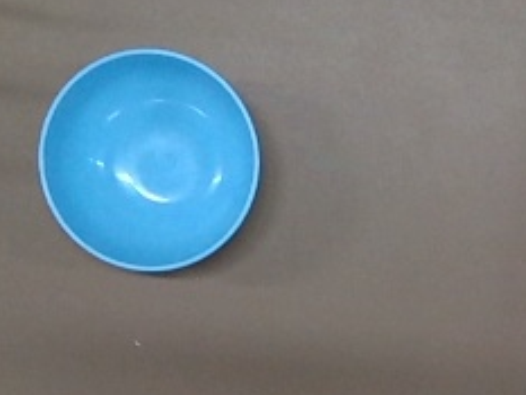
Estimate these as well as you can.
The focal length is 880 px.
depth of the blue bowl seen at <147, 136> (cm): 56.6
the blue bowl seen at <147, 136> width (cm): 13.5
